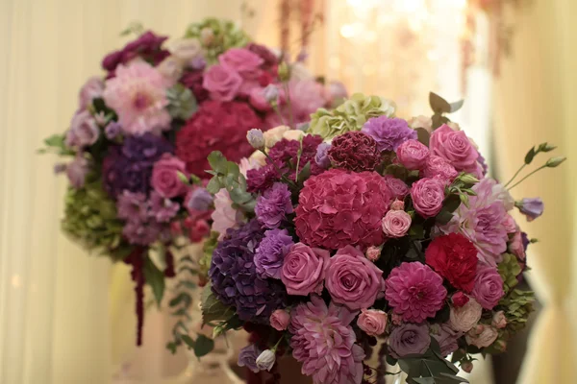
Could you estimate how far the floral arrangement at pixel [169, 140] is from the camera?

181 cm

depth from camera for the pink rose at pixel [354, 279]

126 cm

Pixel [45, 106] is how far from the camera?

214 cm

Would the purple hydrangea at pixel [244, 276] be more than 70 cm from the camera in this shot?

yes

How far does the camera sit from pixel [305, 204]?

129 cm

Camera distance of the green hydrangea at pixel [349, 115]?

144 cm

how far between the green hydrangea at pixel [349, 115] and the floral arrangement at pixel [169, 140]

49 cm

